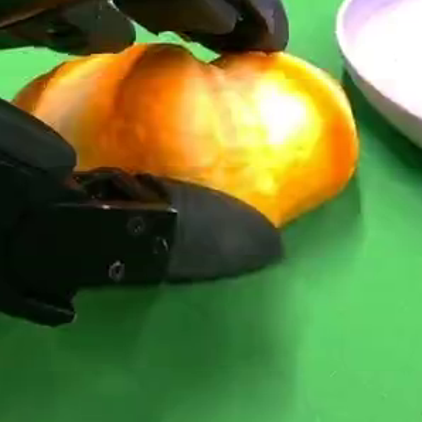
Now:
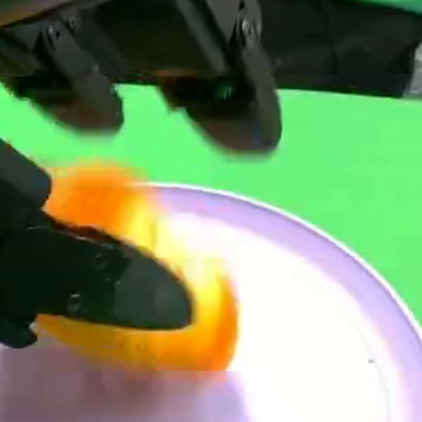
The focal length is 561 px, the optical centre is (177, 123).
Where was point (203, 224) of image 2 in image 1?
out of view
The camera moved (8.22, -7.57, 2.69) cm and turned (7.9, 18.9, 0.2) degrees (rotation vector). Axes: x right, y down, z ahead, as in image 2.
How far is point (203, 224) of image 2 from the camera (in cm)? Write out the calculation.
Same point in image 1: out of view, so can't triangulate
Depth by eye ≈ 29.8 cm
